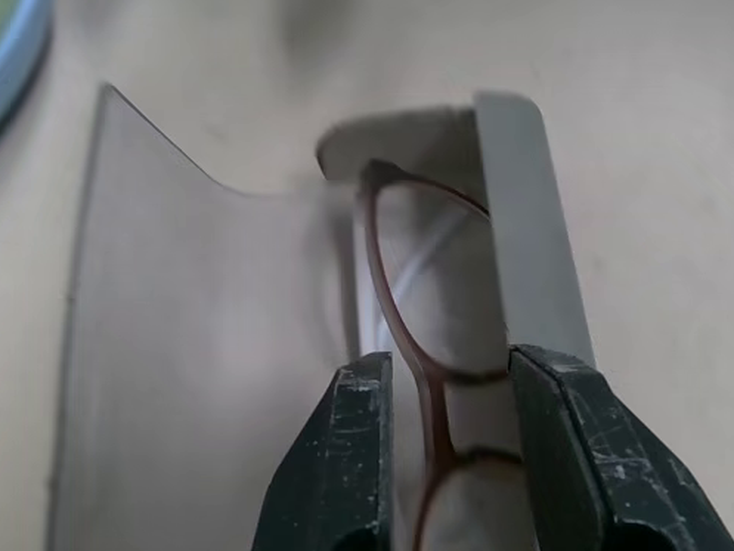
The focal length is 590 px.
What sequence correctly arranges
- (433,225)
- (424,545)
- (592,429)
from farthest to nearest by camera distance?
(433,225)
(424,545)
(592,429)

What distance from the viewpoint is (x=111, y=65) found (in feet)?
0.61

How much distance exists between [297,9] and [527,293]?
12.8 centimetres

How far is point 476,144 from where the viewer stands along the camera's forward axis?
5.42 inches

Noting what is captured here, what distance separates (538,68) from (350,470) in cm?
13.9

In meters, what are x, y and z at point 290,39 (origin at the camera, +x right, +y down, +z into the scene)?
(-0.024, -0.073, 0.184)

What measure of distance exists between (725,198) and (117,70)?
0.586 feet

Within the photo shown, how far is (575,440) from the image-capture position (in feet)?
0.23

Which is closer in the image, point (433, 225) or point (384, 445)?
point (384, 445)

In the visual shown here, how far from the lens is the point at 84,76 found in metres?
0.19

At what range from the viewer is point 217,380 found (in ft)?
0.46

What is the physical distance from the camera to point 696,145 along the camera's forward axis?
153 mm

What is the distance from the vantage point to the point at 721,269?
13.8 centimetres

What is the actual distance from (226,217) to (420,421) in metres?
0.07

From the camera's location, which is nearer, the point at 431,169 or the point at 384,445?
the point at 384,445

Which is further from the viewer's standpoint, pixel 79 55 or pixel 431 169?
pixel 79 55

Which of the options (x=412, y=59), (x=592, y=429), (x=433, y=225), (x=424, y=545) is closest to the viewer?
(x=592, y=429)

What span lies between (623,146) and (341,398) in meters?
0.12

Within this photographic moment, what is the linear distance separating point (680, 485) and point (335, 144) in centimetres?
11.0

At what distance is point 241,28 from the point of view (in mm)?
188

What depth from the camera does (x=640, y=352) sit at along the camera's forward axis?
0.437 ft

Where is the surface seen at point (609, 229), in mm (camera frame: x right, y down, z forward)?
(61, -12, 146)

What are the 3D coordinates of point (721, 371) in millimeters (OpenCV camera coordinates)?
(81, 22, 129)
